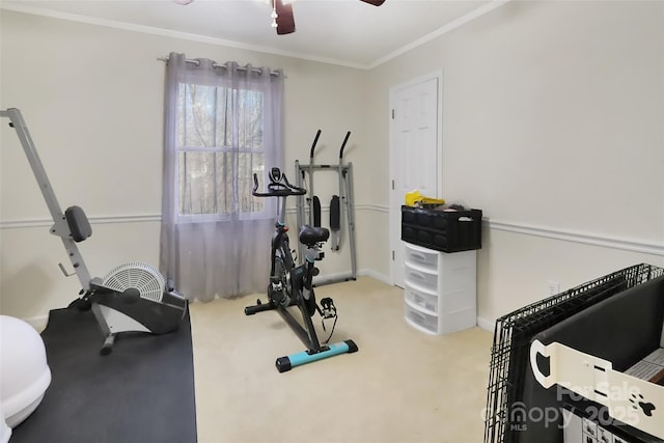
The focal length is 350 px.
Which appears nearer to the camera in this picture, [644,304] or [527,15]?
[644,304]

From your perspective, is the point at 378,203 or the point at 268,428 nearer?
the point at 268,428

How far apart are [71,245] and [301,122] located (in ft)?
7.65

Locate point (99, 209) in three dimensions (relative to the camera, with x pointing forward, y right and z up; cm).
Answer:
(296, -199, 11)

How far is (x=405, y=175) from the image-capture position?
11.6 ft

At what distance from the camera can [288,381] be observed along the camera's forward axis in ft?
6.75

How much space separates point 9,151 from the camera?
2662mm

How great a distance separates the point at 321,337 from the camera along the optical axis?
102 inches

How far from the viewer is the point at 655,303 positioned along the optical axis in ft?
4.96

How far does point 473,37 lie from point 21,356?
3.49 metres

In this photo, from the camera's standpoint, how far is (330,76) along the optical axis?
385 cm

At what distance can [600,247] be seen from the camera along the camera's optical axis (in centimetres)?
203

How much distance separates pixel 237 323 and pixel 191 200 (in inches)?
47.3

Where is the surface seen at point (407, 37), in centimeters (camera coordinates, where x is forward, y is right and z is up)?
(320, 69, 170)

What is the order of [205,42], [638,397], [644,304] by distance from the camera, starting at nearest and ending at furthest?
[638,397] → [644,304] → [205,42]

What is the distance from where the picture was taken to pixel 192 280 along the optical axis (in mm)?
3273

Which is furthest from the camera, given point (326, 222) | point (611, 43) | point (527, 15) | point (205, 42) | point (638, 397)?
point (326, 222)

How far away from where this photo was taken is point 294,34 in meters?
3.16

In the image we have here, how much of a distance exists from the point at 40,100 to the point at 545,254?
3909 millimetres

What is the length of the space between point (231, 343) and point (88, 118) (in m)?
2.19

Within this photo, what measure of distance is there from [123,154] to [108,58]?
78 cm

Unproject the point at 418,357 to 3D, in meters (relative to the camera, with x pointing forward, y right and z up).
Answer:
(2.32, 0.58, -0.91)

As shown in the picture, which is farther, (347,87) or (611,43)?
(347,87)
